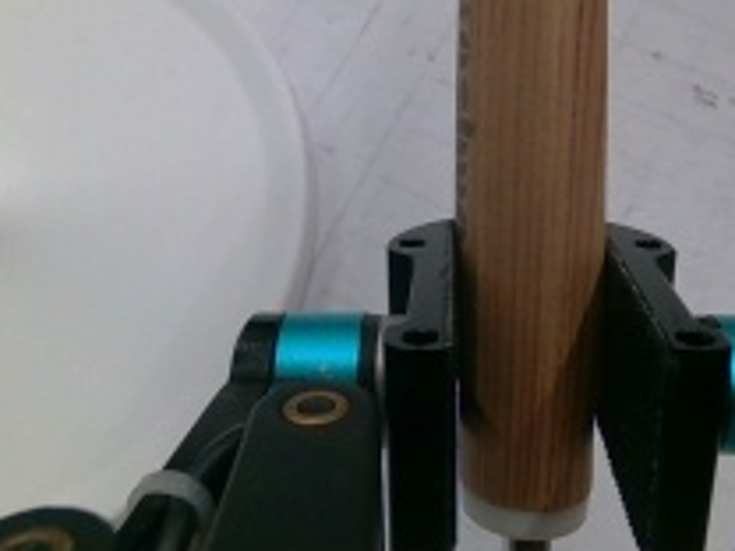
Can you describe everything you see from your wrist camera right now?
Two black gripper jaws are closed around or close beside an upright, rounded piece of brown, grained material with a pale band at its lower end. Shiny blue cylindrical parts and dark linkages of the gripper show near the bottom. Behind them are a pale, scuffed surface and a large white round object on the left.
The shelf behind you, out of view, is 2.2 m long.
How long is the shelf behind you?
The shelf behind you is 2.2 m long.
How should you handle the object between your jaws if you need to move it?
Keep a firm, even grip on both sides and move it slowly so it doesn't slip or twist.
What's the as-the-crow-flies distance from the wooden handle at pixel column 531, row 146 to the point at column 425, row 404 (m)? Digits only.
0.030
